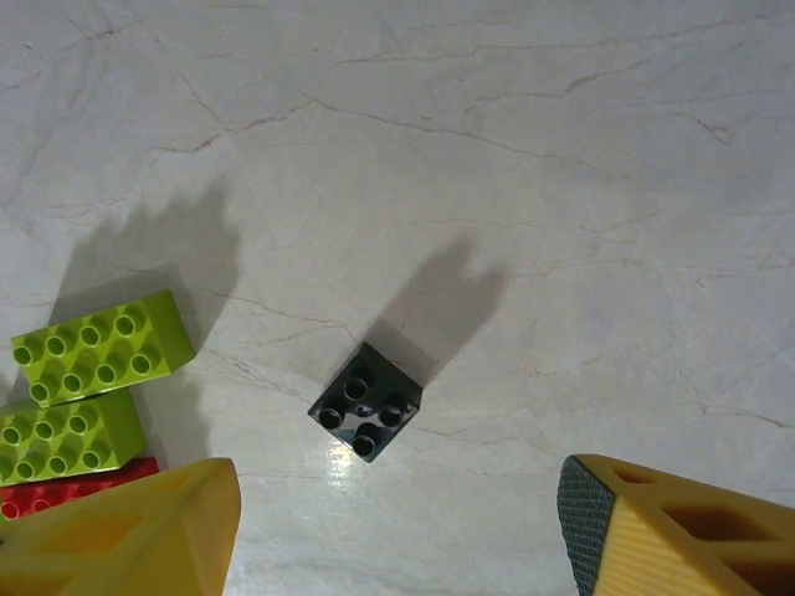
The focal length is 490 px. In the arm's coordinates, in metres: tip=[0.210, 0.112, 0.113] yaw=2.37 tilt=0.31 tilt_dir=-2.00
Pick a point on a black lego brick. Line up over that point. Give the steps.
Black lego brick: pixel (370, 400)
Going straight down, the gripper lands at: (425, 343)
Error right in the image ≈ -0.019 m
Error up in the image ≈ -0.017 m
Image right, in the arm's axes = (cos(yaw), sin(yaw)) = (cos(2.37), sin(2.37)) = (-0.717, 0.697)
Image up, in the arm's axes = (-sin(yaw), cos(yaw)) = (-0.697, -0.717)
Move = error right · image right + error up · image up = -0.019 · (-0.717, 0.697) + (-0.017) · (-0.697, -0.717) = (0.025, -0.001) m
New position = tip + move = (0.210, 0.112) + (0.025, -0.001) = (0.235, 0.111) m
Distance to move = √(0.025² + (-0.001)²) = 0.025 m
Lined up to begin with (within 0.02 m)? 0.025 ≥ 0.02, so no
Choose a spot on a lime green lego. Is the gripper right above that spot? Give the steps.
Lime green lego: pixel (128, 344)
Going straight down, the gripper lands at: (425, 343)
Error right in the image ≈ -0.115 m
Error up in the image ≈ 0.002 m
Image right, in the arm's axes = (cos(yaw), sin(yaw)) = (cos(2.37), sin(2.37)) = (-0.717, 0.697)
Image up, in the arm's axes = (-sin(yaw), cos(yaw)) = (-0.697, -0.717)
Move = error right · image right + error up · image up = -0.115 · (-0.717, 0.697) + 0.002 · (-0.697, -0.717) = (0.081, -0.082) m
New position = tip + move = (0.210, 0.112) + (0.081, -0.082) = (0.291, 0.030) m
Distance to move = √(0.081² + (-0.082)²) = 0.115 m
Lined up (within 0.02 m)? 0.115 ≥ 0.02, so no
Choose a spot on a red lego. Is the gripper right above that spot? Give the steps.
Red lego: pixel (31, 497)
Going straight down, the gripper lands at: (425, 343)
Error right in the image ≈ -0.171 m
Error up in the image ≈ -0.069 m
Image right, in the arm's axes = (cos(yaw), sin(yaw)) = (cos(2.37), sin(2.37)) = (-0.717, 0.697)
Image up, in the arm's axes = (-sin(yaw), cos(yaw)) = (-0.697, -0.717)
Move = error right · image right + error up · image up = -0.171 · (-0.717, 0.697) + (-0.069) · (-0.697, -0.717) = (0.171, -0.070) m
New position = tip + move = (0.210, 0.112) + (0.171, -0.070) = (0.381, 0.042) m
Distance to move = √(0.171² + (-0.070)²) = 0.185 m
Lined up (within 0.02 m)? 0.185 ≥ 0.02, so no
